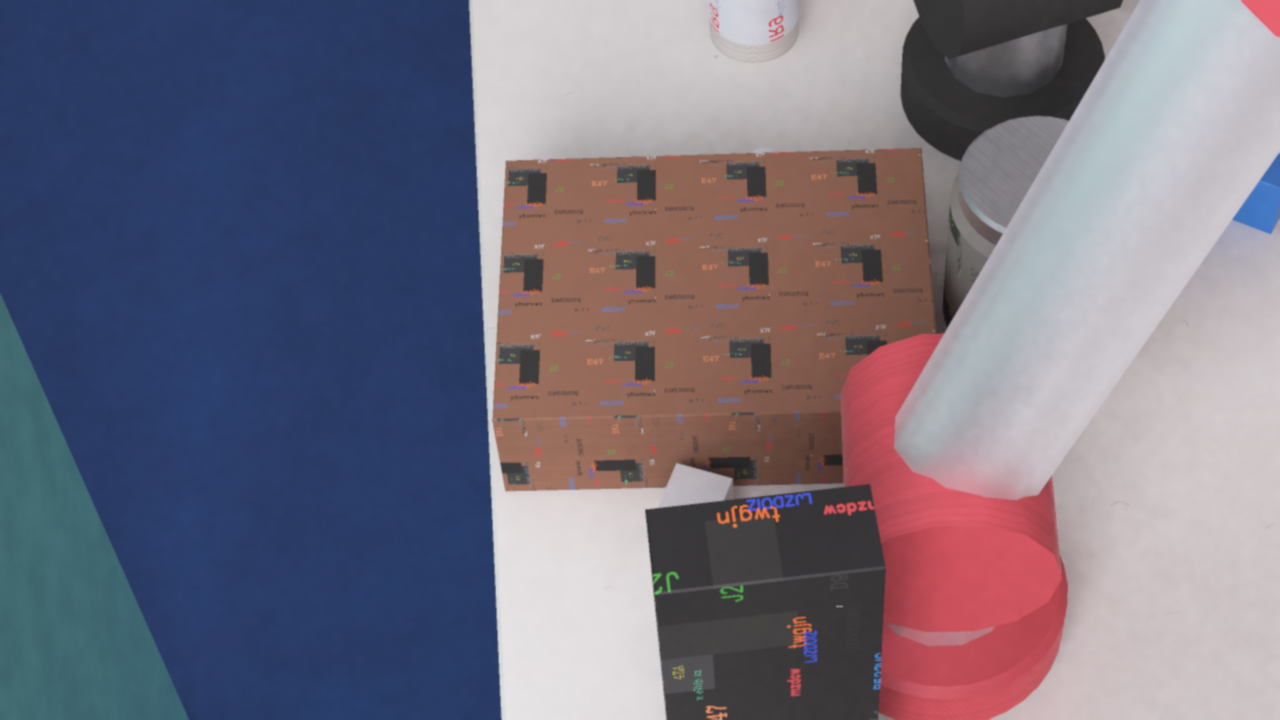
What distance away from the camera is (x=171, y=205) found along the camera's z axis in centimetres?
254.1

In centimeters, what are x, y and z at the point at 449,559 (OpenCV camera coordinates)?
(-17.7, 18.5, 227.1)

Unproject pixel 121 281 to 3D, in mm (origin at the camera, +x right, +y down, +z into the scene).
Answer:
(-527, -80, 2485)

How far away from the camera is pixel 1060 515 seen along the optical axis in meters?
1.161

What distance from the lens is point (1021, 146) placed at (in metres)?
1.153

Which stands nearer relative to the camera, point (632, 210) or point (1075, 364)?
point (1075, 364)

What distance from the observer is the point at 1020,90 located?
4.155 ft

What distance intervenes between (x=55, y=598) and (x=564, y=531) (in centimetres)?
66.6

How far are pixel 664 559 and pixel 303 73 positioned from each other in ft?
5.889

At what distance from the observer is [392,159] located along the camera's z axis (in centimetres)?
256.1

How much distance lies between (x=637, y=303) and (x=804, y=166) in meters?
0.116

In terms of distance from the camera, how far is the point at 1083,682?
110.8 cm

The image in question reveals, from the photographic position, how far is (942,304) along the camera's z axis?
122.9cm

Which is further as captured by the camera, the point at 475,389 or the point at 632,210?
the point at 475,389

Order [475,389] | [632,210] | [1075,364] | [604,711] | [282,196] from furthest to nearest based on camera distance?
1. [282,196]
2. [475,389]
3. [632,210]
4. [604,711]
5. [1075,364]

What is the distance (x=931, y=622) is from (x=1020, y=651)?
6.3 centimetres

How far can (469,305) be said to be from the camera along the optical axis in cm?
244.3
